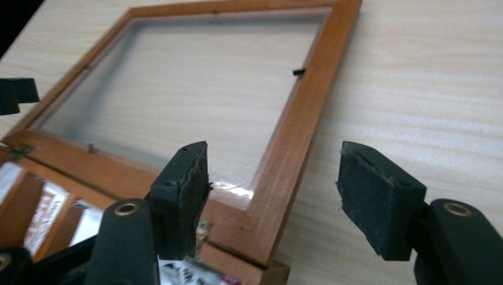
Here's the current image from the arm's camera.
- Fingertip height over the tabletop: 2.3 inches
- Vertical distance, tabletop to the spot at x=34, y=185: 1.7 inches
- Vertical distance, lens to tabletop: 6.3 inches
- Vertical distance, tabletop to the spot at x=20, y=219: 1.5 inches
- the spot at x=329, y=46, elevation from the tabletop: 1.0 inches
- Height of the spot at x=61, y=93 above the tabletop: 1.4 inches
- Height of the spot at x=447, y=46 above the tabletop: 0.0 inches
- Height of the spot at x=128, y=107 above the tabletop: 0.0 inches
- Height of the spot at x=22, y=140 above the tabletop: 1.9 inches
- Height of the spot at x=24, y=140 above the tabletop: 1.9 inches
